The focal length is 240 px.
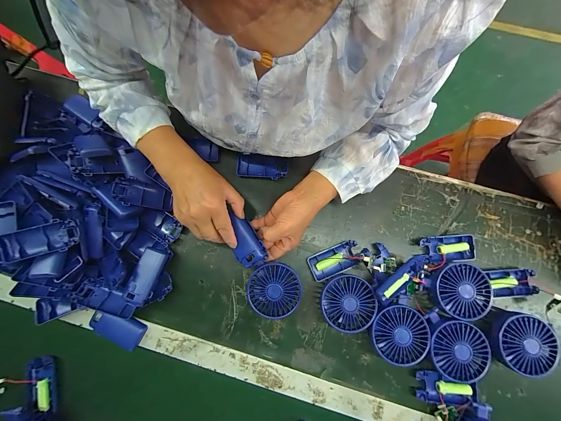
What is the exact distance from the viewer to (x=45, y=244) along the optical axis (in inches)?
13.93

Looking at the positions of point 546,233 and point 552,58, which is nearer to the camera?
point 546,233

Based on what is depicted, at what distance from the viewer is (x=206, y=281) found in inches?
16.51

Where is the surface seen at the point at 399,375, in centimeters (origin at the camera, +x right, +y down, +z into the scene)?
(19.6, 27.1, 38.8)

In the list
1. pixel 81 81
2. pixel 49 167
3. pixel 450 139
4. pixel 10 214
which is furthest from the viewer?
pixel 450 139

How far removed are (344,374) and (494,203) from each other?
16.04 inches

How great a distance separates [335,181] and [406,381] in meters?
0.346

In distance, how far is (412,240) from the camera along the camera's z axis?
0.427 meters

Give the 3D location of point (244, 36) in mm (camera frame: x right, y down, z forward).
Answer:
(-35, -165, 224)

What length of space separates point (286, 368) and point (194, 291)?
0.669ft

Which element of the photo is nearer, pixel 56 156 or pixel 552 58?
pixel 56 156

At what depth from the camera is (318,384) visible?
1.269ft

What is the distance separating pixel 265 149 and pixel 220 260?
21.2 cm

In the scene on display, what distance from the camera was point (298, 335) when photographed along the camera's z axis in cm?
40.3

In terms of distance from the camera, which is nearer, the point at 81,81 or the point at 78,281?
the point at 81,81

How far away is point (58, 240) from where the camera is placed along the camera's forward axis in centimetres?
36.6

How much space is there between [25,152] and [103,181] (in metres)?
0.116

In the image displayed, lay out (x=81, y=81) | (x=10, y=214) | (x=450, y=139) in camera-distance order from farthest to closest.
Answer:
(x=450, y=139) → (x=10, y=214) → (x=81, y=81)

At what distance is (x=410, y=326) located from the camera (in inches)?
14.47

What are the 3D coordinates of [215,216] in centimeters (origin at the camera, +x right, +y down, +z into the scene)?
(-8.9, 0.8, 32.3)

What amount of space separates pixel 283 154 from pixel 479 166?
0.607 meters

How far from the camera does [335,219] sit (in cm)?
43.7

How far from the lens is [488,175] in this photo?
601 mm
